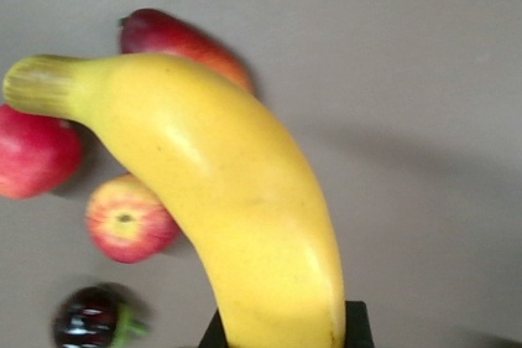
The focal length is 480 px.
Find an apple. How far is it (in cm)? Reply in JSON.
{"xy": [129, 224], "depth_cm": 36.9}
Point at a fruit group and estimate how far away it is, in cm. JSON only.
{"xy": [149, 30], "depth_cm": 36.1}
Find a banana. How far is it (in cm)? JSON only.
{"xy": [231, 175], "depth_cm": 11.5}
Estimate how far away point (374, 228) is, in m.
0.426
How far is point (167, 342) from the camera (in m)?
0.449
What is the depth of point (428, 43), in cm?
40.4
